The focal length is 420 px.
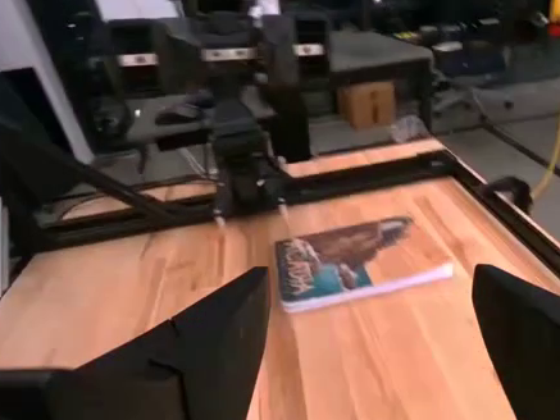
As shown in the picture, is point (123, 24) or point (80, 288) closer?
point (123, 24)

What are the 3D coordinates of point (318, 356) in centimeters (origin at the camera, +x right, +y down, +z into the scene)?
(4.1, 15.2, 43.0)

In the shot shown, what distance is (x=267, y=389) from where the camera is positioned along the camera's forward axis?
1.340 feet

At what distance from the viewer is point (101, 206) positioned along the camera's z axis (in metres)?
0.81

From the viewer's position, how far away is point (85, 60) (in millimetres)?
3444

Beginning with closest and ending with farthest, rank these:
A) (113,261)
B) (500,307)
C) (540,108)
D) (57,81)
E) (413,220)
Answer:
(500,307)
(413,220)
(113,261)
(540,108)
(57,81)

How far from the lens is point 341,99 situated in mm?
3293

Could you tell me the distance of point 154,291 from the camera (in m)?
0.58

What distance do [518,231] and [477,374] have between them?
248 millimetres

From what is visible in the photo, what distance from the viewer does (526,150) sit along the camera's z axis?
249.8 centimetres

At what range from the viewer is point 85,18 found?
129.78 inches

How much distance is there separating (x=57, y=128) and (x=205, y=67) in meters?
3.49

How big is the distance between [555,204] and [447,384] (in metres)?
2.00

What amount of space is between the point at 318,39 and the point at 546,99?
11.855ft

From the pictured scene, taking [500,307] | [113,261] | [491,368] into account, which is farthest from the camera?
[113,261]

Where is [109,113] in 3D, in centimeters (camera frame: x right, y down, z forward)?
(-139.1, -80.2, 366.2)

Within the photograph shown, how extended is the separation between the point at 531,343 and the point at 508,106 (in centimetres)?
369.3

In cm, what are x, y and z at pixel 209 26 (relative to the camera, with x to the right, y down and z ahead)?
(-6.0, -16.0, 37.3)

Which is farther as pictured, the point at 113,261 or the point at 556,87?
the point at 556,87

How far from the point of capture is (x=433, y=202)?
642 mm

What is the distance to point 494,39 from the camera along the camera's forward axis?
1.98 metres

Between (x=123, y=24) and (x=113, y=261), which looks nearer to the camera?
(x=123, y=24)

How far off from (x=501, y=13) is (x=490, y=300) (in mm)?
2316
